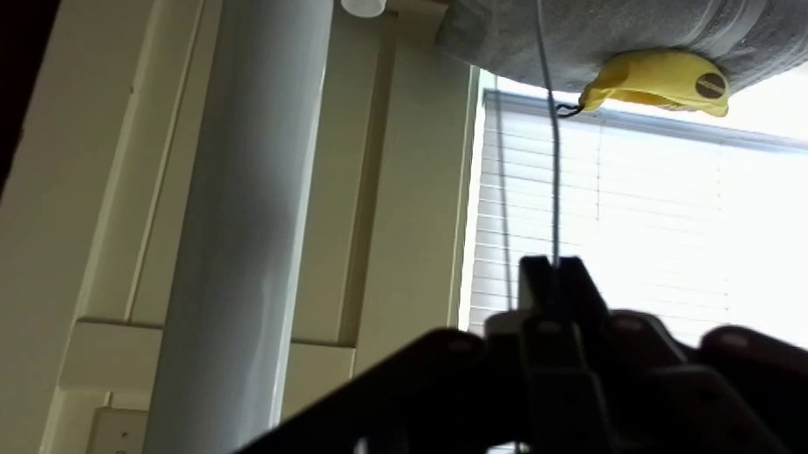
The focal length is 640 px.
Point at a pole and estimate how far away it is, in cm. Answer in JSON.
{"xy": [226, 336], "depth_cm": 18.6}
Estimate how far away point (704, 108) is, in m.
0.77
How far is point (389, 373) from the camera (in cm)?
11.0
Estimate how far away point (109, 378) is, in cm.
73.4
